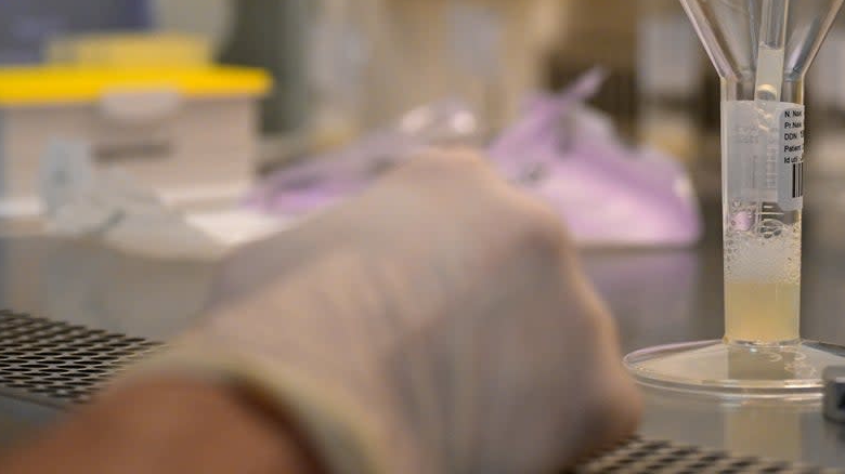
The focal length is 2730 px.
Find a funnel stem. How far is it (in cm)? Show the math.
Location: (761, 212)
Edge pixels: (750, 82), (761, 344)
Apparent span = √((761 - 750)² + (344 - 82)²) = 262 px
Real span ≈ 8.3 cm
Depth = focal length × real span / apparent span = 2730 × 8.3 / 262 = 86.5 cm
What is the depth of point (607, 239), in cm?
117.9
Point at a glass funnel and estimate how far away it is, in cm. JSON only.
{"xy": [763, 70], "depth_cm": 86.0}
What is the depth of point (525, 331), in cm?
72.6
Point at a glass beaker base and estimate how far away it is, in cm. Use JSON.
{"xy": [749, 365], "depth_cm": 86.4}
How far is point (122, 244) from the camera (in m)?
1.154
